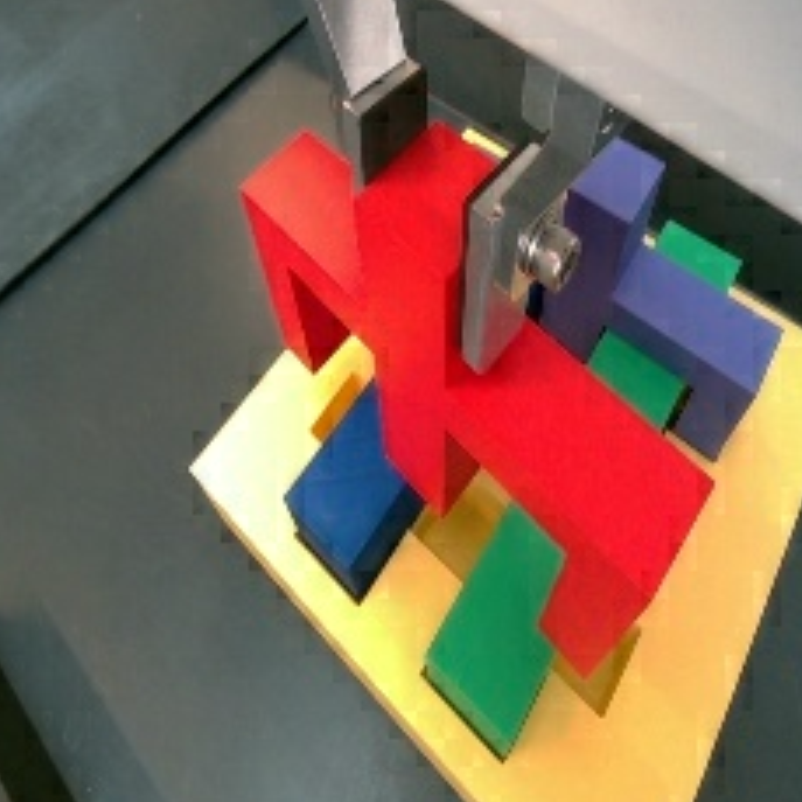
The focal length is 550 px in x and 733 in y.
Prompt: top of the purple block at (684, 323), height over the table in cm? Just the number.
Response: 9.7

